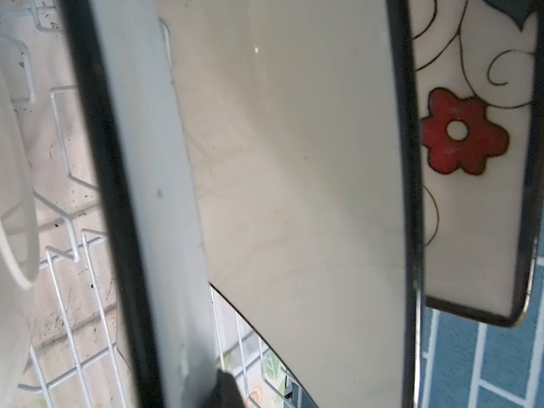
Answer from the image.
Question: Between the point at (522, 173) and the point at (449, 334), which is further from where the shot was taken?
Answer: The point at (449, 334).

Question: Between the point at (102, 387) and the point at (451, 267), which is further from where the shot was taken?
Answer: The point at (102, 387).

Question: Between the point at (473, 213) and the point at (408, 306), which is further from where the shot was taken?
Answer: The point at (473, 213).

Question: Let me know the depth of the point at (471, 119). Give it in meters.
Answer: 0.198 m.

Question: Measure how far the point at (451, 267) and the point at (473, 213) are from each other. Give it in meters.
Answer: 0.030 m.

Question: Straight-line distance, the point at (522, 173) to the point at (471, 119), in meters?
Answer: 0.028 m.

